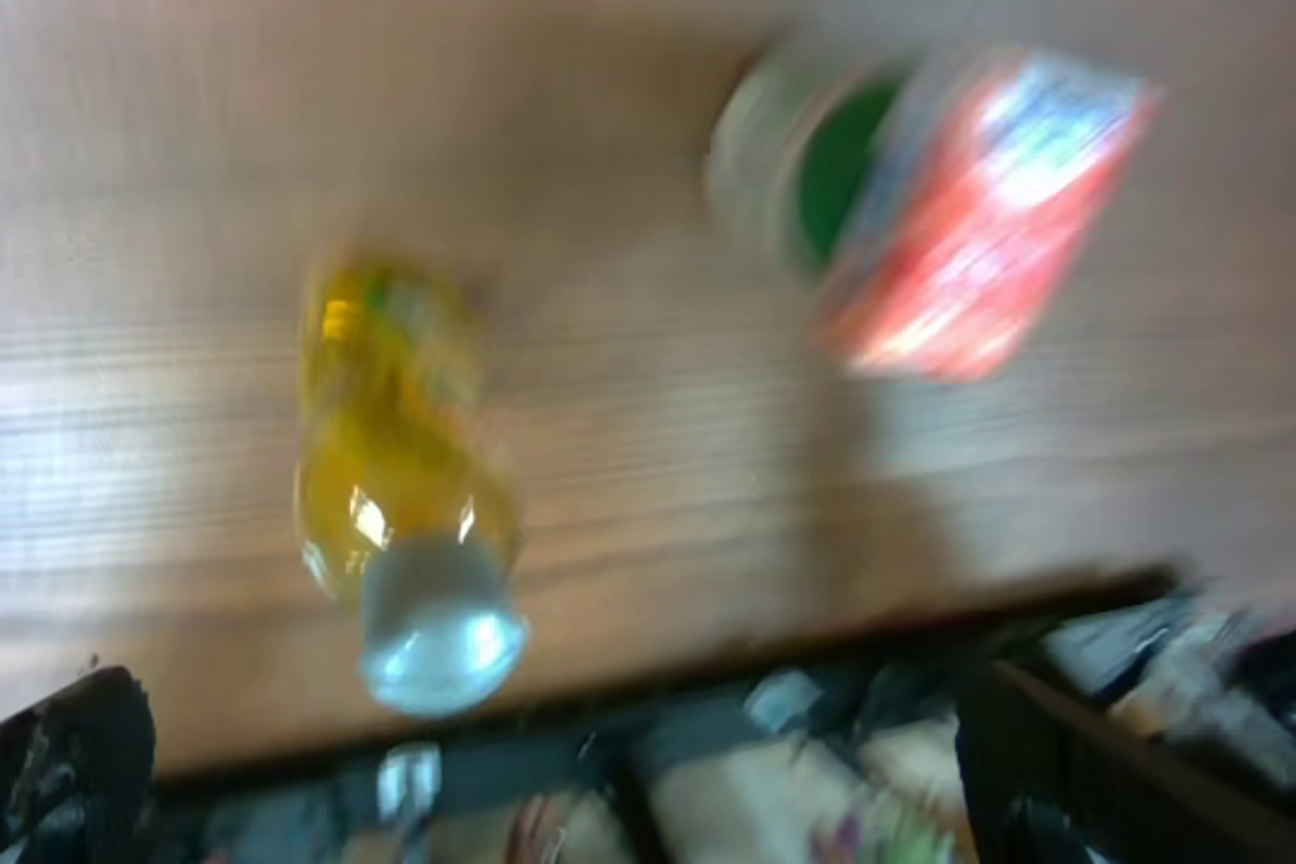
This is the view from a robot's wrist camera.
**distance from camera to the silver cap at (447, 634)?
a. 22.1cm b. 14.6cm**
b. 14.6cm

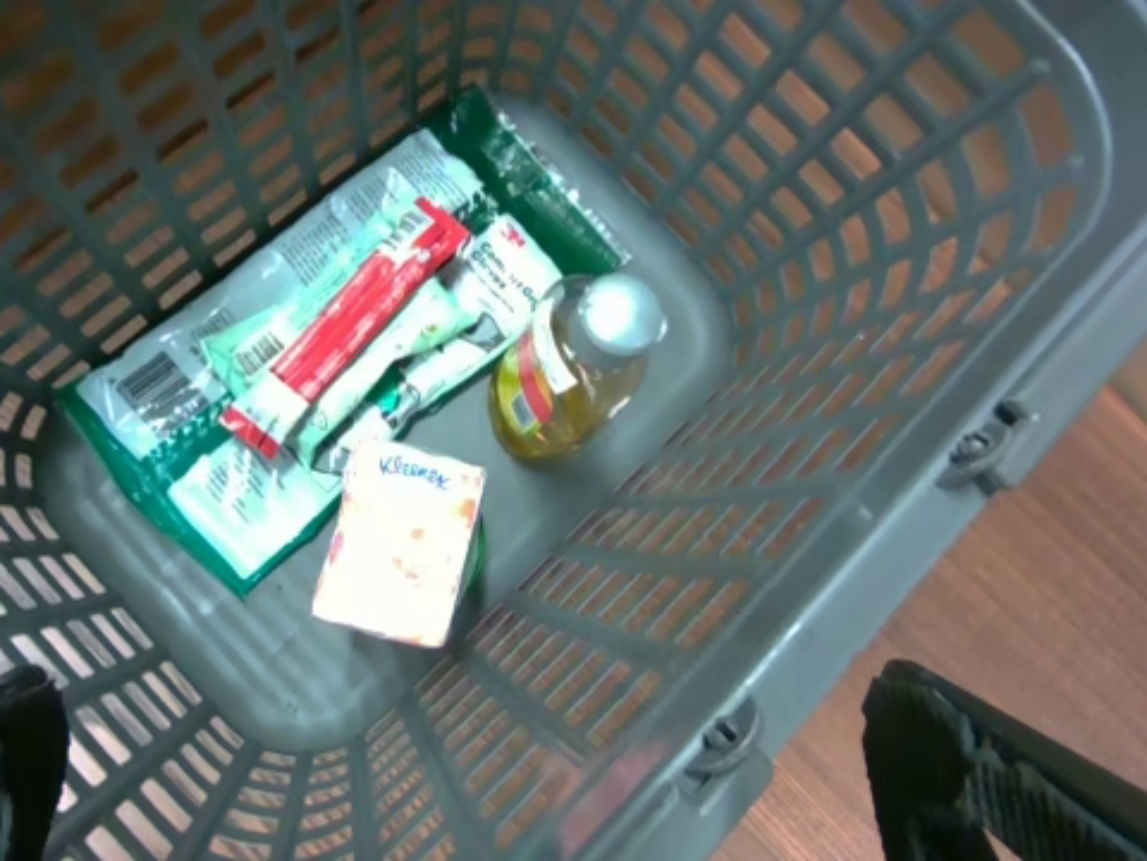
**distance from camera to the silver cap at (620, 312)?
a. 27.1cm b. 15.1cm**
a. 27.1cm

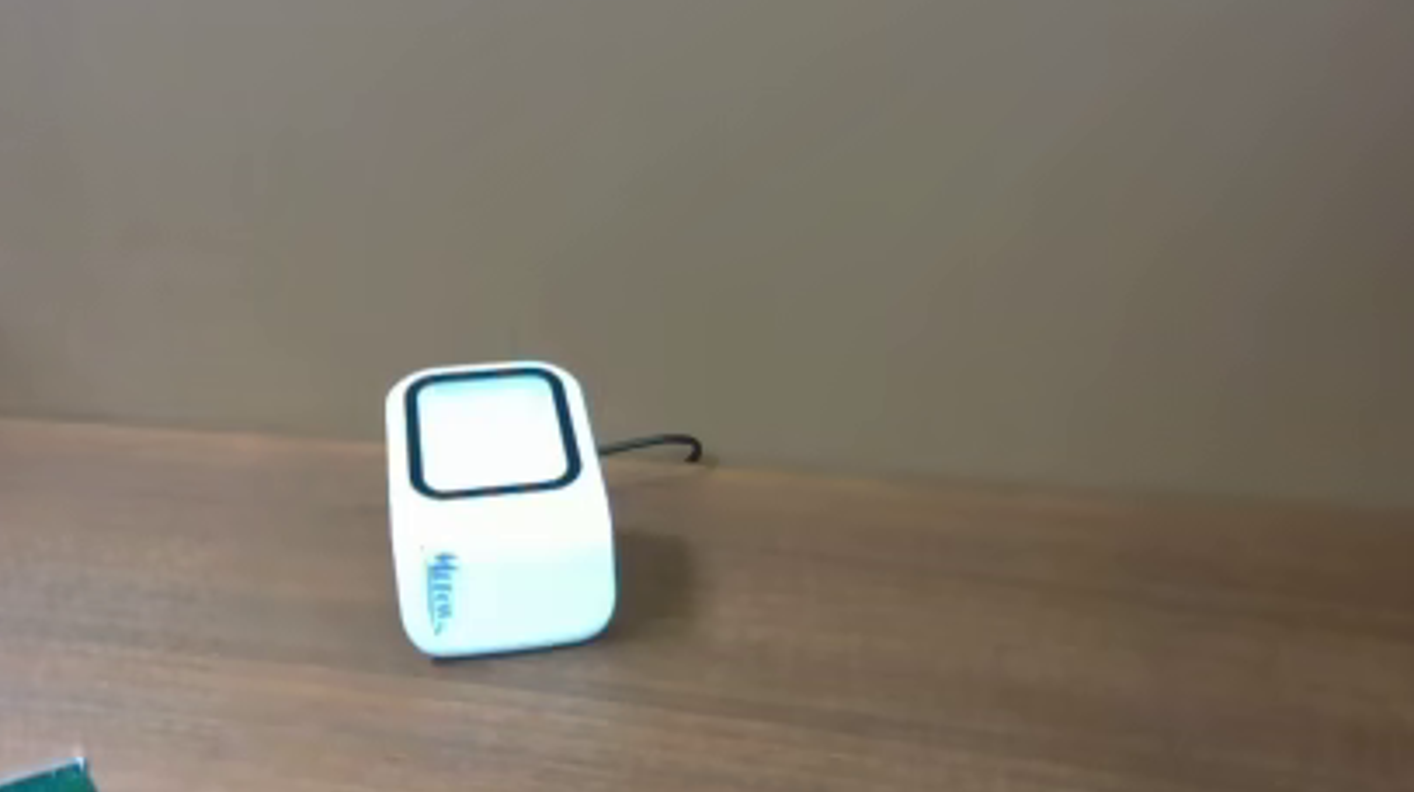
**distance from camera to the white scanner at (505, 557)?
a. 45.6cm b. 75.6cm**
a. 45.6cm

